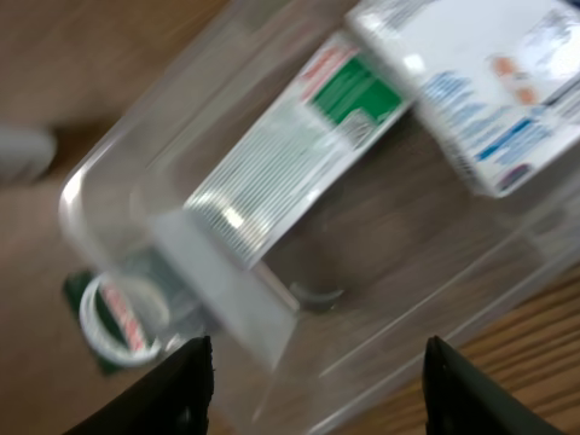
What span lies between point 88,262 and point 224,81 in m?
0.15

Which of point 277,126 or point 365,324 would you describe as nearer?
point 277,126

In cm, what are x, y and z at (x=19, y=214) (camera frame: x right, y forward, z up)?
(-17.9, 27.4, 0.2)

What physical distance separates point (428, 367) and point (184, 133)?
200 millimetres

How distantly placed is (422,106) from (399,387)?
16.5 cm

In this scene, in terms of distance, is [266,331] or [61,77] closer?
[266,331]

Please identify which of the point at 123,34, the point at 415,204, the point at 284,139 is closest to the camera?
the point at 284,139

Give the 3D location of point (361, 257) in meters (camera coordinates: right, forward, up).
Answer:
(0.042, 0.227, -0.024)

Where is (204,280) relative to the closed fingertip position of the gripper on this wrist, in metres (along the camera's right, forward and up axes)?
(-0.048, 0.102, 0.003)

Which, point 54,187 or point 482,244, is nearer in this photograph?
point 482,244

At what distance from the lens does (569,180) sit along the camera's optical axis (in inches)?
7.80

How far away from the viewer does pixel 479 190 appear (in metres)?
0.18

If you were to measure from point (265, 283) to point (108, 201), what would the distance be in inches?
4.49

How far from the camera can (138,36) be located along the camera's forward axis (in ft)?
0.79

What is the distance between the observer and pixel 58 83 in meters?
0.26

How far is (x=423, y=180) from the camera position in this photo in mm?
214

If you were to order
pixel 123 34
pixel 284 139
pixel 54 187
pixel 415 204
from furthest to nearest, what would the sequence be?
pixel 54 187
pixel 123 34
pixel 415 204
pixel 284 139

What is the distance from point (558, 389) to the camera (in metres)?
0.21

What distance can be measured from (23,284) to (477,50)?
31.0 cm

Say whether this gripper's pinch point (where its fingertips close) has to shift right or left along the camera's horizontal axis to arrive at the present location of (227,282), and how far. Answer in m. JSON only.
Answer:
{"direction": "left", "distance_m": 0.039}

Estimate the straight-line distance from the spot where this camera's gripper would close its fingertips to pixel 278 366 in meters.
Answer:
0.17

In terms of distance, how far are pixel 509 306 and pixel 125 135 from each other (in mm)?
250

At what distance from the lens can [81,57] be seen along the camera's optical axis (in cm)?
25.0

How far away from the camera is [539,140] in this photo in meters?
0.16

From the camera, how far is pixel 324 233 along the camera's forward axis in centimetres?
23.0

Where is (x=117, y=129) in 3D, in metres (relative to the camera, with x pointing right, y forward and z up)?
(-0.106, 0.250, 0.054)

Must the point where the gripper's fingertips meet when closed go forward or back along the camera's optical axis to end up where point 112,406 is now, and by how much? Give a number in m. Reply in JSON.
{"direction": "back", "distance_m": 0.030}
